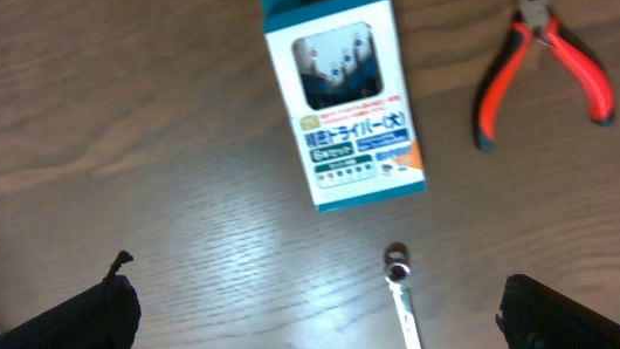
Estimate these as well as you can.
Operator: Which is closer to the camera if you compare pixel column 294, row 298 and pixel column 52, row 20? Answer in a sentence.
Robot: Of pixel column 294, row 298 and pixel column 52, row 20, the one in front from the camera's view is pixel column 52, row 20.
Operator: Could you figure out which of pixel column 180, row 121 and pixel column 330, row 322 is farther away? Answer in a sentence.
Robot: Depth comparison of pixel column 180, row 121 and pixel column 330, row 322: the farther is pixel column 330, row 322.
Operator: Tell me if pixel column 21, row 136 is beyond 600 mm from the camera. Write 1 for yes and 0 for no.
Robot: 0
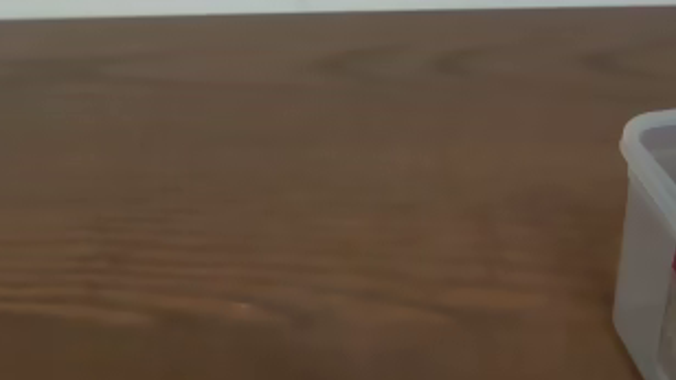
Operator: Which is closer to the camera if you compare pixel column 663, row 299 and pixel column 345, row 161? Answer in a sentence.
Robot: Of pixel column 663, row 299 and pixel column 345, row 161, the one in front from the camera's view is pixel column 663, row 299.
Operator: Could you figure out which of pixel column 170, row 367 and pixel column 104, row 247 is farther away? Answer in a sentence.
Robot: Depth comparison of pixel column 170, row 367 and pixel column 104, row 247: the farther is pixel column 104, row 247.
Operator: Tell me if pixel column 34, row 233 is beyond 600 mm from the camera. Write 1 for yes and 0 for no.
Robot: 0
